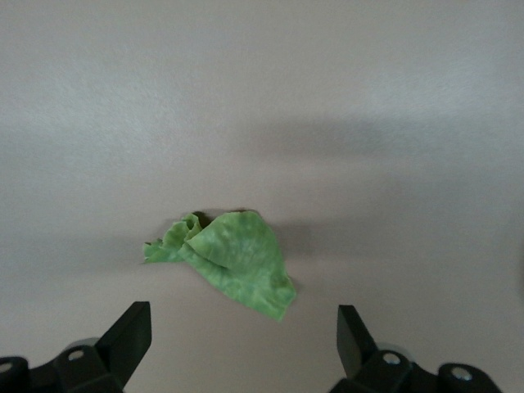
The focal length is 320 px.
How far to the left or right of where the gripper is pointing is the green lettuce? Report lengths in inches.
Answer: From here, 0.6 inches to the left.
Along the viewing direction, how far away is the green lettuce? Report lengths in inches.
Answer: Somewhere near 9.9 inches.
